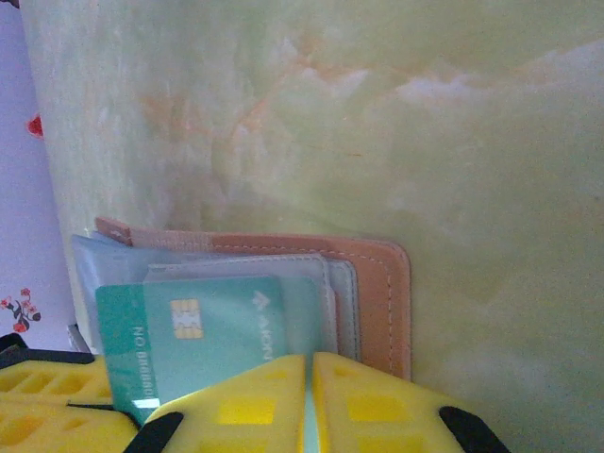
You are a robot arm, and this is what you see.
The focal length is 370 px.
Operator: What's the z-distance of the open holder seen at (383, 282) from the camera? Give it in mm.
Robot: 82 mm
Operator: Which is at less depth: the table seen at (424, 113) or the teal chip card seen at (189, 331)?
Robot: the table
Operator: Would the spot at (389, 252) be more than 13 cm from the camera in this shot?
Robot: no
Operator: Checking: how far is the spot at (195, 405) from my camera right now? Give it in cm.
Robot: 6.6 cm
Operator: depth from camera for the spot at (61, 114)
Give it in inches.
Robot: 13.5 in
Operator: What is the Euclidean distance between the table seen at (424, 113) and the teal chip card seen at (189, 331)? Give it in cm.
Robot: 8.1 cm
